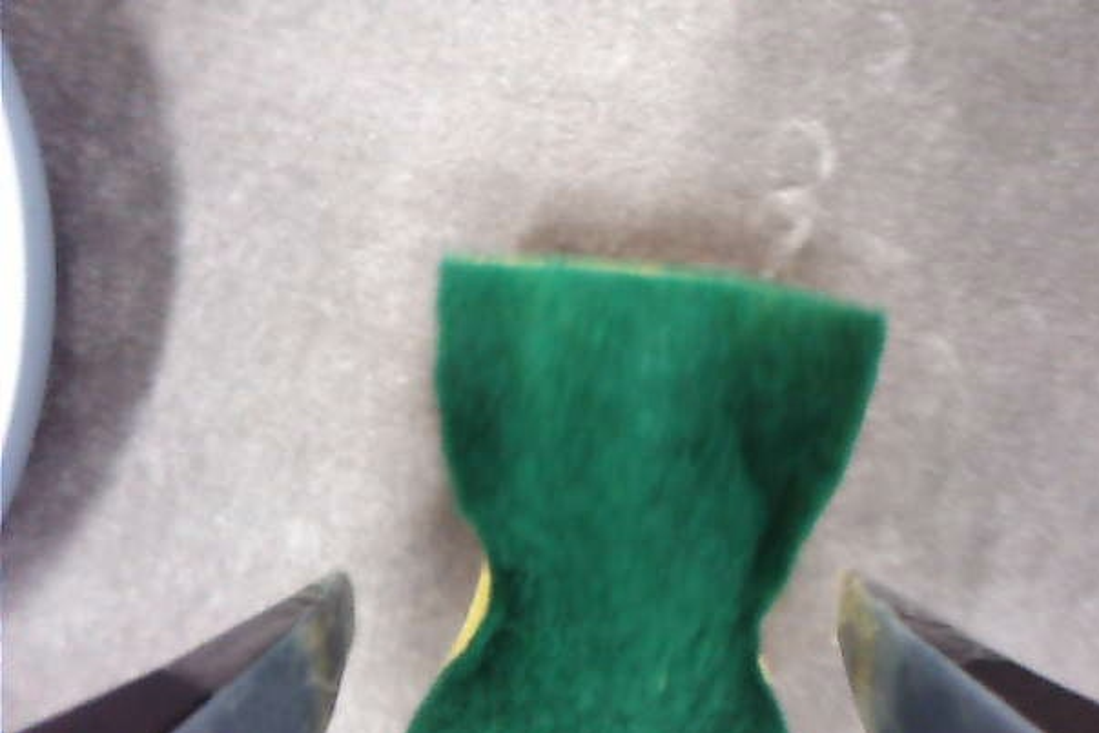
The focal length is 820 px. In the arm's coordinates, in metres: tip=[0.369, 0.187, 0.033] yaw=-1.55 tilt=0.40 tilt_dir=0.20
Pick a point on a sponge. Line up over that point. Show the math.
Sponge: at (649, 423)
Spot straight below the gripper: (605, 573)
Offset right in the image ≈ 0.009 m
Offset up in the image ≈ 0.027 m
Image right, in the arm's axes = (cos(yaw), sin(yaw)) = (cos(-1.55), sin(-1.55)) = (0.021, -1.000)
Image up, in the arm's axes = (-sin(yaw), cos(yaw)) = (1.000, 0.021)
Move = offset right × image right + offset up × image up = 0.009 × (0.021, -1.000) + 0.027 × (1.000, 0.021) = (0.027, -0.008) m
Target = tip + move = (0.369, 0.187) + (0.027, -0.008) = (0.396, 0.179) m
Length of the move = √(0.027² + (-0.008)²) = 0.028 m
Lined up before moving (within 0.02 m)? 0.028 ≥ 0.02, so no
